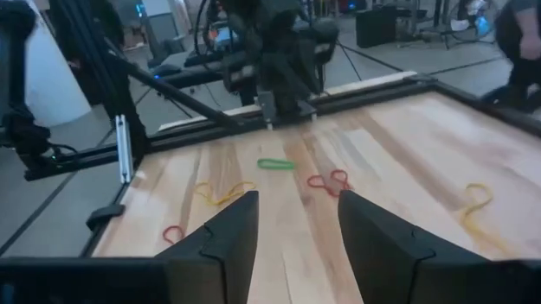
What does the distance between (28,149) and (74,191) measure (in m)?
2.054

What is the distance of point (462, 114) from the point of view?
0.565 meters

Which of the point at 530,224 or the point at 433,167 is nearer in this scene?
the point at 530,224

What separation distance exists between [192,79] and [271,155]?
694mm

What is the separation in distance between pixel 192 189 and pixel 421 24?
17.118ft

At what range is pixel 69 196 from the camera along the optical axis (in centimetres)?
226.4

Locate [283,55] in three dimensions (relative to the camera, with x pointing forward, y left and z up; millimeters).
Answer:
(388, -18, 133)

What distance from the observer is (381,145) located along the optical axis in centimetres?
52.1

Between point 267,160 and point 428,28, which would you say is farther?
point 428,28

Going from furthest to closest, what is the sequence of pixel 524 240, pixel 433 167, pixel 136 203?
1. pixel 136 203
2. pixel 433 167
3. pixel 524 240

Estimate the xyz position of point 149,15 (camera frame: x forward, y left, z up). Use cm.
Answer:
(412.9, 179.0, 202.5)

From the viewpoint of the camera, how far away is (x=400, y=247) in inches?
2.52

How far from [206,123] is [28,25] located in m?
0.453

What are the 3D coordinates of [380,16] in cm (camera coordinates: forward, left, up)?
(450.6, -178.0, 219.5)

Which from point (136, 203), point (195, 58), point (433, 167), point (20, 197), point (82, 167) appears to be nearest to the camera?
point (433, 167)

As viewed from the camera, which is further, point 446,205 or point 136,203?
point 136,203

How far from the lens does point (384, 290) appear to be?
0.071 meters

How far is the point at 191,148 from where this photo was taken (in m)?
0.660

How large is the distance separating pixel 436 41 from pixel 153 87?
15.321 feet

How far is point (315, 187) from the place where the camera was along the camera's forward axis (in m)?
0.452

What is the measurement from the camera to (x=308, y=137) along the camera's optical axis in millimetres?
600

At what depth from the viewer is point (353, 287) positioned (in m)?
0.296

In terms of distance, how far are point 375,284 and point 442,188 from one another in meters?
0.385
